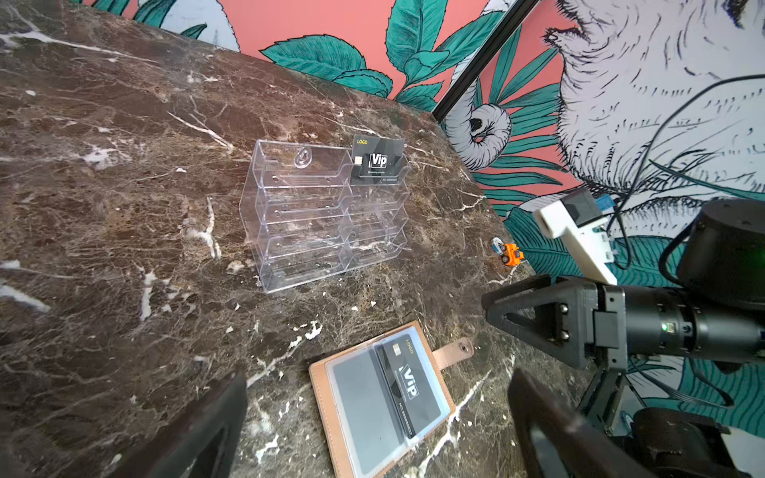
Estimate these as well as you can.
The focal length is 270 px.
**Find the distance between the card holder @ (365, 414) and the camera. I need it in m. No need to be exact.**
0.26 meters.

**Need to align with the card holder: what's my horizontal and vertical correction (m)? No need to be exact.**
0.01 meters to the left, 0.17 meters down.

